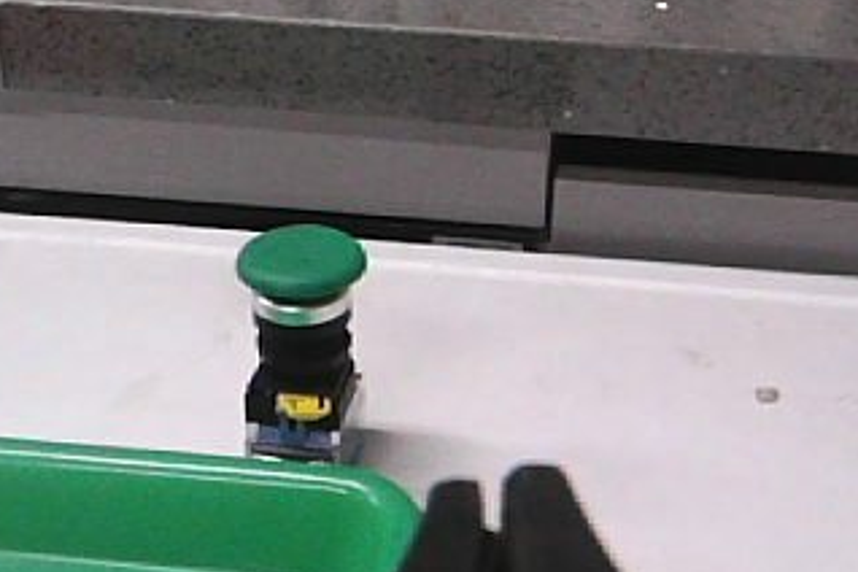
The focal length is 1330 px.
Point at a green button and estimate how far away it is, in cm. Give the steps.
Pixel: (298, 263)
Edges: (238, 264), (365, 264)
Span in the image = 365 - 238 = 127 px
True span ≈ 3.7 cm
Depth = focal length * true span / span in the image = 1330 * 3.7 / 127 = 38.7 cm
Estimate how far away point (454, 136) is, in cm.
54.6
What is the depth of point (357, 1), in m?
0.547
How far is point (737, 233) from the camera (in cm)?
55.3
